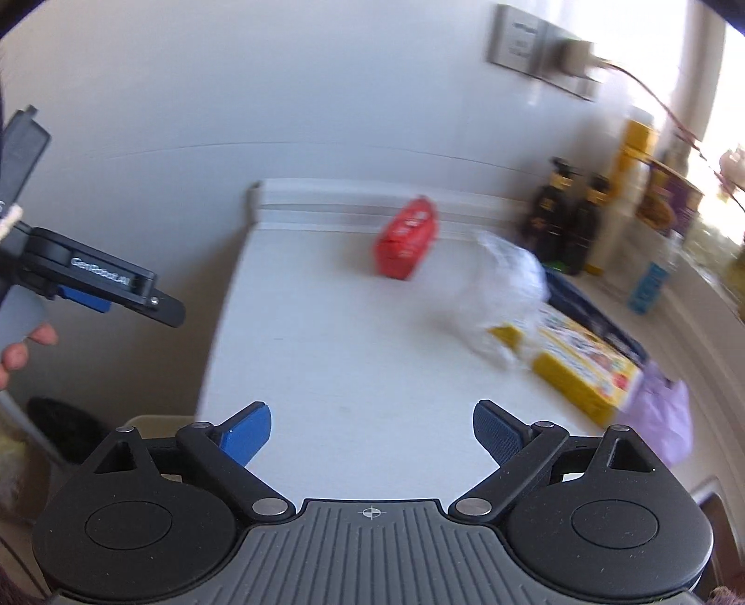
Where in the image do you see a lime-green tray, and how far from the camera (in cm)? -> I can't spot any lime-green tray.
what depth is the tall yellow container at
Reply in plain English. -> The depth is 37.0 centimetres.
Point to a red snack packet, then give the depth in cm. -> column 406, row 244, 39.4 centimetres
What's the distance to the yellow box from the camera position? Reply in plain English. -> I'd estimate 30.5 centimetres.
